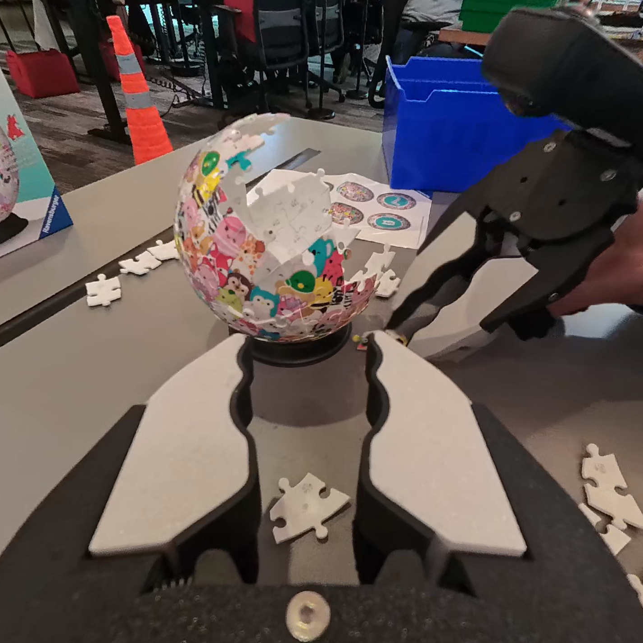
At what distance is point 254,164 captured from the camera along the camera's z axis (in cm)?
52.2

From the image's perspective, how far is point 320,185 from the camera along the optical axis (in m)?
0.20

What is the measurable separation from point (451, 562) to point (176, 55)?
5781 mm

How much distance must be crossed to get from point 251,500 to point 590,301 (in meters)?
0.25

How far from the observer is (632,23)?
123.7cm

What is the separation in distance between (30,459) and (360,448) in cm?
17.9

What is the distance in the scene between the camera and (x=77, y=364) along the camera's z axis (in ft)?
0.77

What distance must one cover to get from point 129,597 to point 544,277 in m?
0.22

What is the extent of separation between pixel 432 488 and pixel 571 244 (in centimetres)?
18.1

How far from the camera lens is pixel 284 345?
24.6cm

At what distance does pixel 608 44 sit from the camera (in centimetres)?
14.7

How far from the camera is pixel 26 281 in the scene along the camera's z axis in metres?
0.30

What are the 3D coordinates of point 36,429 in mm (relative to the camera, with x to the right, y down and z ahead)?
(-163, 62, 197)

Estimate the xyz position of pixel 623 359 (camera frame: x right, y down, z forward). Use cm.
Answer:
(21.5, 2.8, 26.1)

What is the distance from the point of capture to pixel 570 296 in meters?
0.23

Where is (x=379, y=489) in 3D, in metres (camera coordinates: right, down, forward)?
(0.011, 0.033, 0.067)

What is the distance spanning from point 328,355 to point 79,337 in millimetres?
178

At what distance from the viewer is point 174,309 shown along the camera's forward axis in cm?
28.3
